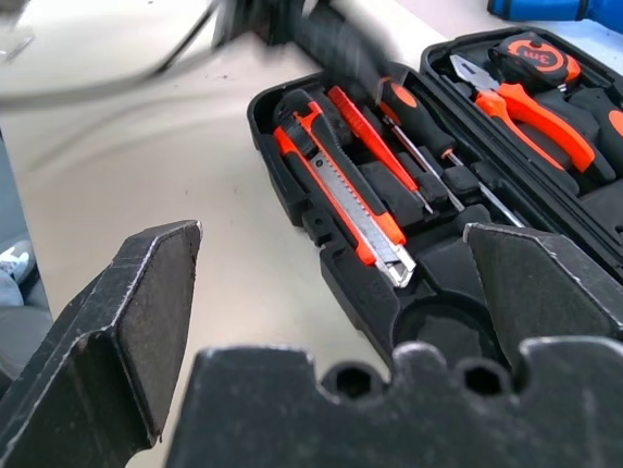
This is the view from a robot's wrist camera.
> Assess if pixel (x=389, y=114) is at a larger distance from the camera than pixel (x=318, y=36). Write 1 for yes and 0 for no.
1
> Tell which is farther away: pixel (x=316, y=13) or pixel (x=89, y=179). Reply in plain English.
The more distant is pixel (x=89, y=179).
> Estimate the distance that separates pixel (x=407, y=285) and pixel (x=318, y=36). Reply in plain English.
Roughly 14.3 centimetres.
> Estimate depth: pixel (x=598, y=225). Reply in plain English.
Around 22.2 centimetres.
> Pixel (x=514, y=3) or pixel (x=407, y=285), which one's closer? Reply in plain English.
Pixel (x=407, y=285) is the nearer one.
